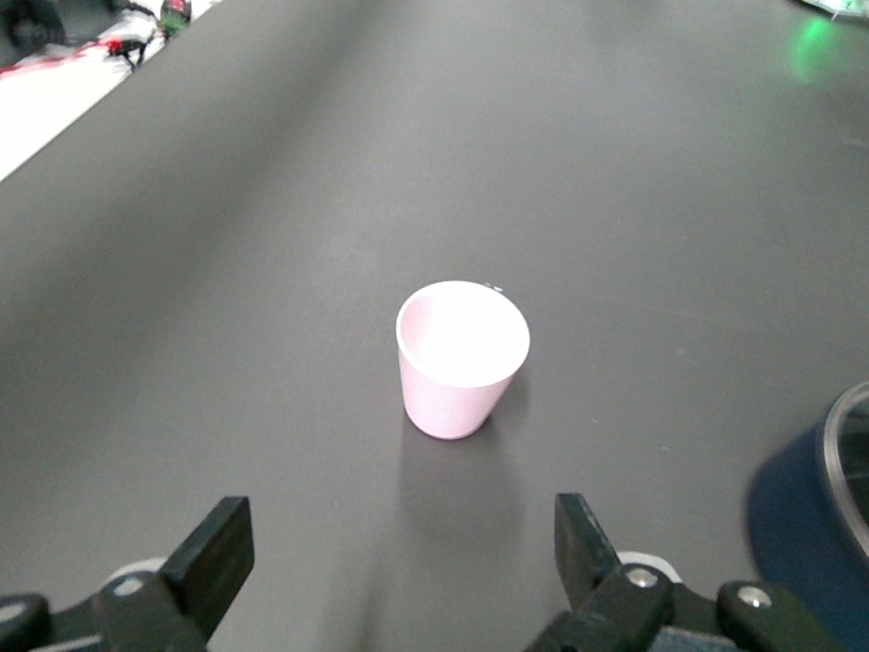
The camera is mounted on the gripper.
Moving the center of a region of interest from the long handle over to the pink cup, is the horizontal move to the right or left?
left

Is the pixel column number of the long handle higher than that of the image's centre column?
yes

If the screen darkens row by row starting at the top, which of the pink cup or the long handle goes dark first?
the pink cup

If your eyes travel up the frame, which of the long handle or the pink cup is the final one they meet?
the pink cup

